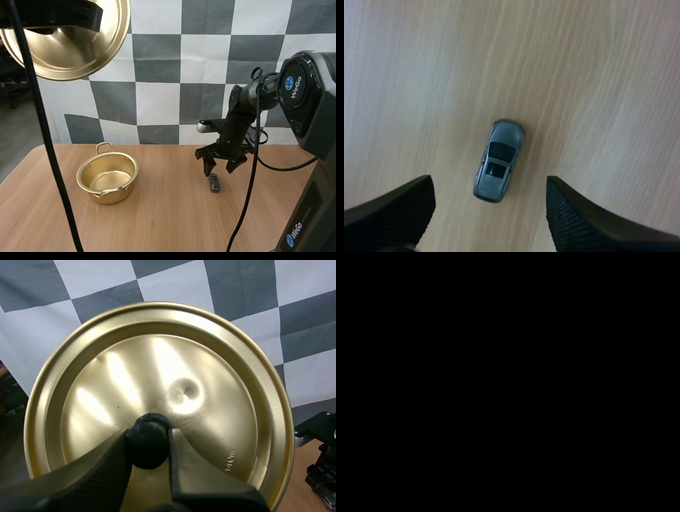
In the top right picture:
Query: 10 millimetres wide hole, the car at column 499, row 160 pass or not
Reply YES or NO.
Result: NO
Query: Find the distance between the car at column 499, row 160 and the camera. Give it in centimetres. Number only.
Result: 15.6
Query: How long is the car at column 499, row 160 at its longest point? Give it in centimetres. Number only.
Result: 6.7
